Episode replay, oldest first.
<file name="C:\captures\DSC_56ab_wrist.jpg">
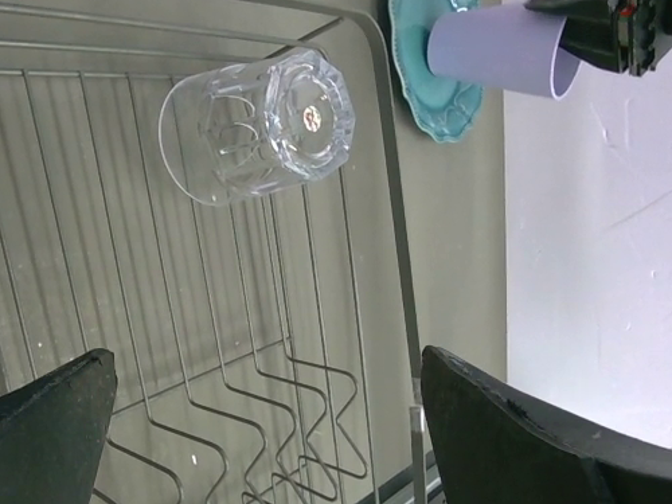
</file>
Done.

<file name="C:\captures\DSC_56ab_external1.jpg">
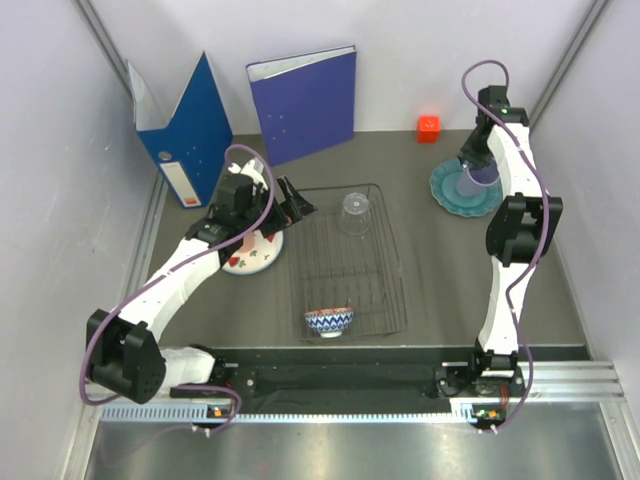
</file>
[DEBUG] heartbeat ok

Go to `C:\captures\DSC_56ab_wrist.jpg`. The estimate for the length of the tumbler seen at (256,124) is 11.8 cm.
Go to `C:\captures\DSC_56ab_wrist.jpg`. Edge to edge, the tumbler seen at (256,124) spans 7.2 cm.
